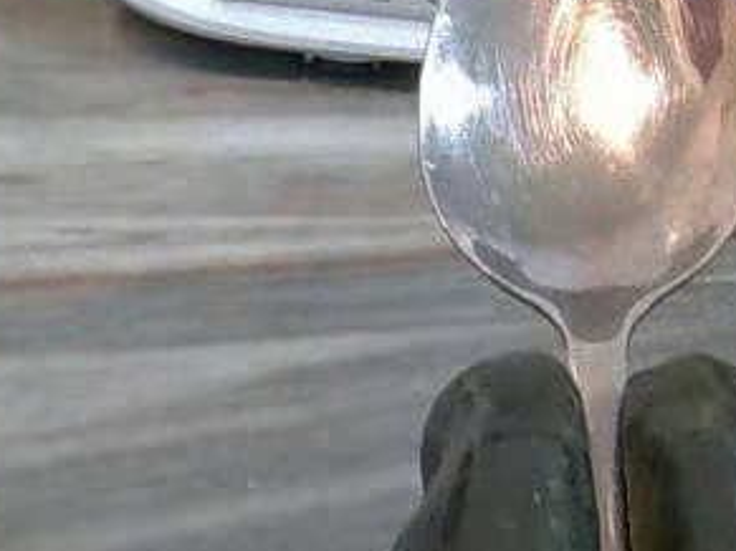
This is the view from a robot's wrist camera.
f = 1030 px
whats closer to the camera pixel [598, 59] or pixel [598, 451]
Pixel [598, 451].
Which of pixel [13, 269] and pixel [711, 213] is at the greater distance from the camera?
Pixel [13, 269].
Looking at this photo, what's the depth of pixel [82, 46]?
47.7cm.
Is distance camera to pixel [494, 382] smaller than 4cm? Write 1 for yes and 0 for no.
0
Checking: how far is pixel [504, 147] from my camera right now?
12.2cm.
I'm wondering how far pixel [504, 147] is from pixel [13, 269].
20.0cm.
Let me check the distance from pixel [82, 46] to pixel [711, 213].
40.7cm.
